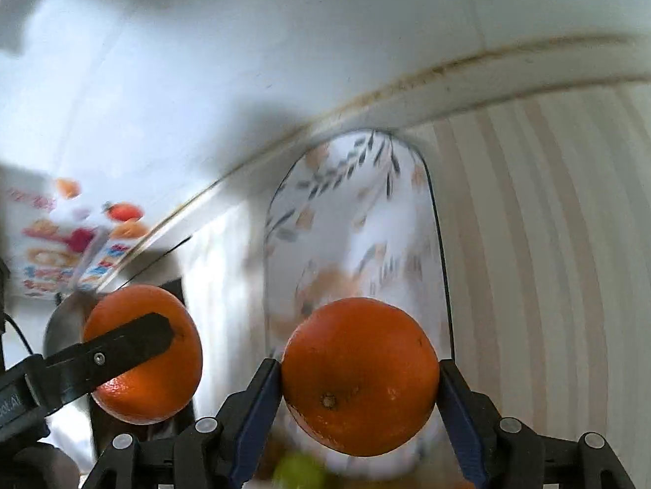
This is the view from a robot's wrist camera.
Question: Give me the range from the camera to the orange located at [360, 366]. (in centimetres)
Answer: 9.5 centimeters.

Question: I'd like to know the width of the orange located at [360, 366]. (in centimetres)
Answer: 5.7 centimeters.

